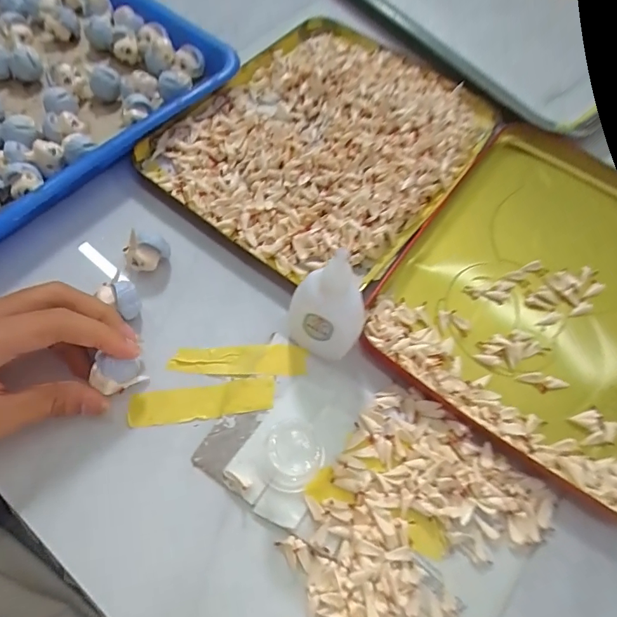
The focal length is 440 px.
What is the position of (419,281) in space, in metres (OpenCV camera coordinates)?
(0.077, -0.019, 0.305)

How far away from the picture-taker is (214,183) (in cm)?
31.9

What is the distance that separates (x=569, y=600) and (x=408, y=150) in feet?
0.975

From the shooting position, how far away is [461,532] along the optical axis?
9.35 inches

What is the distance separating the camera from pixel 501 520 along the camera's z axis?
24.2 centimetres

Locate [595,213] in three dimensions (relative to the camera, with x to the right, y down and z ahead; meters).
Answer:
(0.226, -0.075, 0.349)

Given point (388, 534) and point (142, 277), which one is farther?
point (142, 277)

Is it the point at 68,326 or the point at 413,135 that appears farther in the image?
the point at 413,135

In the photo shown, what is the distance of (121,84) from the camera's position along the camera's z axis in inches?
13.68

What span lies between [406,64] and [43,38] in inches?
12.48

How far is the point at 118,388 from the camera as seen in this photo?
9.83 inches

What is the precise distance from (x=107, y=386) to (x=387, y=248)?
20.1 centimetres

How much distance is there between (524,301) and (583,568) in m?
0.160

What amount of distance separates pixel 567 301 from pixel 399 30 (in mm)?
289

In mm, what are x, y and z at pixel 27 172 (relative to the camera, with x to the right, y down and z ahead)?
(-187, -90, 295)

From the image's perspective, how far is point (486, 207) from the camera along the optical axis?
0.342 meters

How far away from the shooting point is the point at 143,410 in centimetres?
25.5

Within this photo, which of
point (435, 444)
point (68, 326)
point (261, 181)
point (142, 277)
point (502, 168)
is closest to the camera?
point (68, 326)

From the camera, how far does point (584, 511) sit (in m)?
0.246

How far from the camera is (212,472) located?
0.244 m

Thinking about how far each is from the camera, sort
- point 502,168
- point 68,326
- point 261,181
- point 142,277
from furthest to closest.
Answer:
point 502,168, point 261,181, point 142,277, point 68,326

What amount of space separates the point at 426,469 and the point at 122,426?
0.172 m
